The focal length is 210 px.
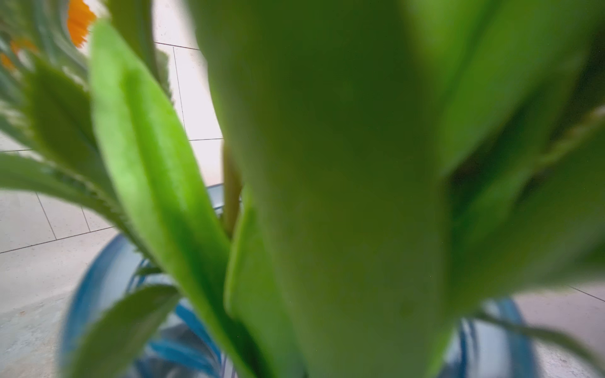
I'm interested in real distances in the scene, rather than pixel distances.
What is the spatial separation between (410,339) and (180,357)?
7.7 cm

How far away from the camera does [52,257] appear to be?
0.304 m

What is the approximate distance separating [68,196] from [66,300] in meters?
0.340

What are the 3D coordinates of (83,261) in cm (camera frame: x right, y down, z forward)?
(-32.9, 9.7, 32.5)

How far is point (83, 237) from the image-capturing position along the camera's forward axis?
0.318m

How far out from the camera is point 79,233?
1.029ft

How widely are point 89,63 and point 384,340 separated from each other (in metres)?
0.124

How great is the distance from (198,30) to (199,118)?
0.346 metres

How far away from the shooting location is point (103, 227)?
328mm

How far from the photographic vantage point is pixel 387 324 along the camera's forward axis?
0.062m

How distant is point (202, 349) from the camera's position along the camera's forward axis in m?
0.141

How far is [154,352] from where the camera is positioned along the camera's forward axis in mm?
151

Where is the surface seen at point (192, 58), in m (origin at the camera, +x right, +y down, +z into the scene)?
(-0.159, -0.195, 0.324)

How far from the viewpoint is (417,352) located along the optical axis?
6.6 cm

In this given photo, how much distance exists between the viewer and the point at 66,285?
0.314 m

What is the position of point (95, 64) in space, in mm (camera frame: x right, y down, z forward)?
(-58, -35, 61)
